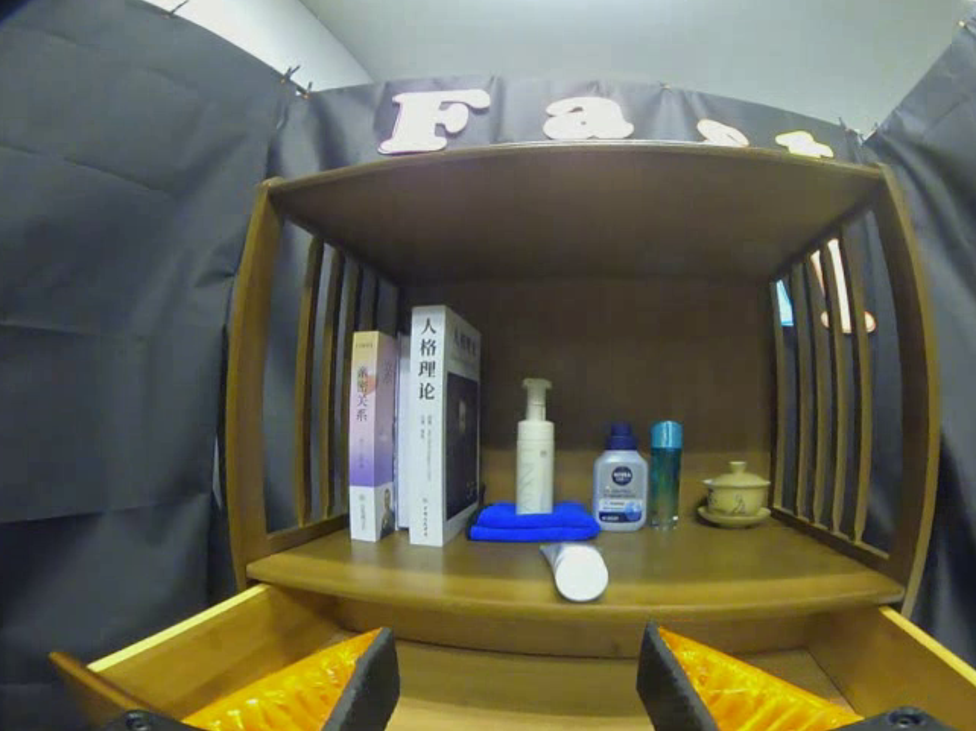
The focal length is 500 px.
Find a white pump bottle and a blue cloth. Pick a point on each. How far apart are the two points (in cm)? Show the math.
White pump bottle: at (537, 430), depth ≈ 56.8 cm
Blue cloth: at (564, 525), depth ≈ 50.1 cm
Offset in the image plane ≈ 11.5 cm
Depth offset = 56.8 - 50.1 = 6.7 cm
Distance = sqrt(offset in the image plane^2 + depth offset^2) = sqrt(11.5^2 + 6.7^2) = 13.3 cm
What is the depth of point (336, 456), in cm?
51.7
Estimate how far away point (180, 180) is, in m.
0.748
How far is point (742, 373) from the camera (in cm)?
63.1
